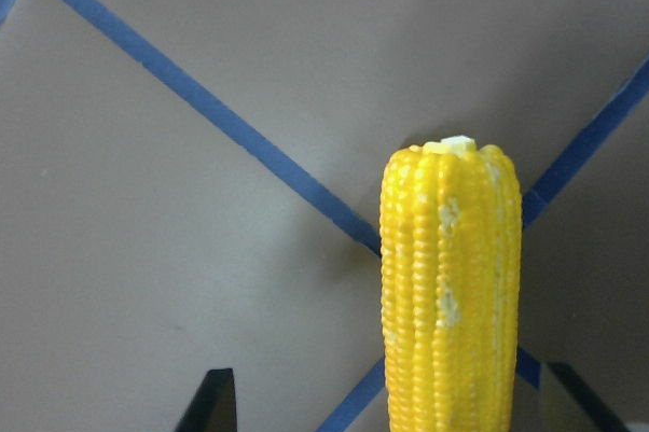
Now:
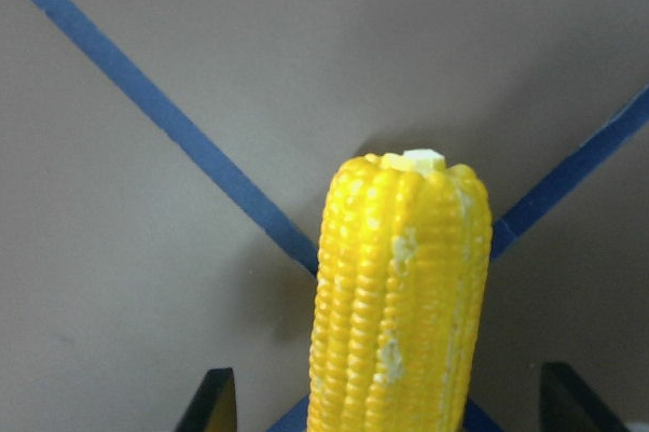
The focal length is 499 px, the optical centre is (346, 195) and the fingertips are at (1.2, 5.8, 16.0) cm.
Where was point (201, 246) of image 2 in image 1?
[280, 238]
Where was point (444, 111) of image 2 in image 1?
[471, 103]
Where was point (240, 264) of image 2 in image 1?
[315, 251]
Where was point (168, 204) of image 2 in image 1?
[251, 207]
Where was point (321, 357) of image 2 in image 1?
[392, 314]
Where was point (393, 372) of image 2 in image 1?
[451, 317]
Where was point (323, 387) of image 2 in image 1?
[396, 338]
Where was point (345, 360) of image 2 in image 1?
[411, 312]
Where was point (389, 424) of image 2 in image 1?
[453, 361]
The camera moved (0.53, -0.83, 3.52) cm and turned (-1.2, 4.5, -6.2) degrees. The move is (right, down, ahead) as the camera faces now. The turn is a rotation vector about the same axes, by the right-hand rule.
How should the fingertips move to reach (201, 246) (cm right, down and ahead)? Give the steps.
Match in image 1: (280, 238)
Lens distortion: small
With the camera's turn undone = (280, 238) rotated by (1.2, -4.5, 6.2) degrees = (236, 218)
Disparity in x = 236 - 201 = 35 px
Pixels from centre = 236 - 346 = -110 px
Depth = (focal length * move right - pixels from centre * move ahead) / disparity = (499 * 0.53 - (-110) * 3.52) / 35 = (264.47 - (-387.2)) / 35 = 651.67 / 35 = 18.6 cm
Right of the camera = (x - centre x) * depth / focal length = (201 - 346) * 18.6 / 499 = -5.4 cm
Down from the camera = (y - centre y) * depth / focal length = (246 - 195) * 18.6 / 499 = 1.9 cm
From the fingertips = (right, down, depth) - fingertips = (-5.4, 1.9, 18.6) - (1.2, 5.8, 16.0) = (-6.6, -3.9, 2.6) cm
Between the fingers? no
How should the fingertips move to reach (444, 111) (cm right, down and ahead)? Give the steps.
Match in image 1: (471, 103)
Lens distortion: small
With the camera's turn undone = (471, 103) rotated by (1.2, -4.5, 6.2) degrees = (440, 106)
Disparity in y = 106 - 111 = -5 px, too small to triangulate
Depth ~ 17.1 cm
Right of the camera = (x - centre x) * depth / focal length = (444 - 346) * 17.1 / 499 = 3.4 cm
Down from the camera = (y - centre y) * depth / focal length = (111 - 195) * 17.1 / 499 = -2.9 cm
From the fingertips = (right, down, depth) - fingertips = (3.4, -2.9, 17.1) - (1.2, 5.8, 16.0) = (2.2, -8.7, 1.1) cm
Between the fingers? no
